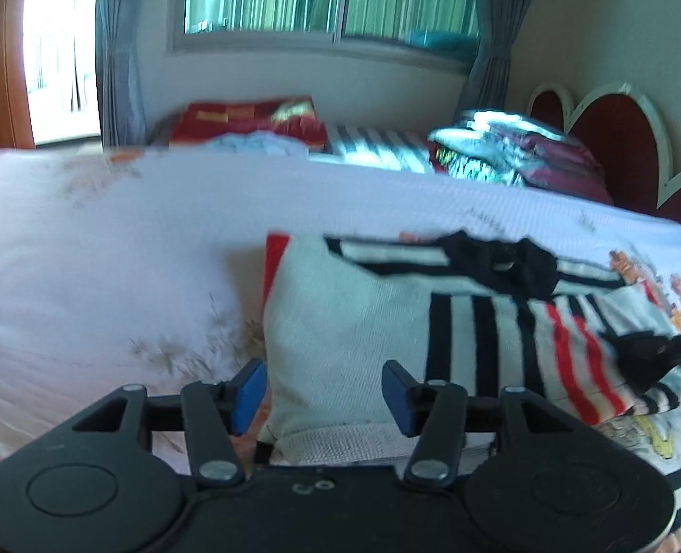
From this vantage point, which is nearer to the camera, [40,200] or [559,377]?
[559,377]

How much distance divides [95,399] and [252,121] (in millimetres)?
1377

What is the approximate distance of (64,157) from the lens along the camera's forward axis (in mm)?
417

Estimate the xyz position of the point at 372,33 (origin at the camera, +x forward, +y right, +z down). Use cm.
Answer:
(170.2, 20.1, -139.5)

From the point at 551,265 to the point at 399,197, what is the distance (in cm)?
20.8

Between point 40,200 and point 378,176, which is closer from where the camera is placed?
point 40,200

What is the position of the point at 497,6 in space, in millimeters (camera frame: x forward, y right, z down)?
(1312, 831, -1394)

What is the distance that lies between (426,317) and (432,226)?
6.36 inches

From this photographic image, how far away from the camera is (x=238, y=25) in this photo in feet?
5.081

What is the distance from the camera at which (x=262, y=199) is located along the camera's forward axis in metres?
0.394

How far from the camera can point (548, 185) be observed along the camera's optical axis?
92.1 centimetres

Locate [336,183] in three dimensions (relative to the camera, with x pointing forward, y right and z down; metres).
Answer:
(0.450, -0.005, -0.119)

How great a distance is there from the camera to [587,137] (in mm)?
1295

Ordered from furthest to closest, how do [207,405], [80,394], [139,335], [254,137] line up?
[254,137] > [139,335] > [80,394] > [207,405]

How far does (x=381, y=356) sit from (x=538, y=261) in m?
0.249

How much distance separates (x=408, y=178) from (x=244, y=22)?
1.743m

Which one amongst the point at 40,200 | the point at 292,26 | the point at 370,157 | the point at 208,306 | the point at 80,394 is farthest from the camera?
the point at 292,26

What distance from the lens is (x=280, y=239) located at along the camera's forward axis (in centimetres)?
30.3

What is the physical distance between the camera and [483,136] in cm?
119.4

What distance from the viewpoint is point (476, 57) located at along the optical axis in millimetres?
1602

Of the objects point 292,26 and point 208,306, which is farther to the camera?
point 292,26

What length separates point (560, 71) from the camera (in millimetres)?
1456

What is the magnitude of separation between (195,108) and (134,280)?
4.839ft
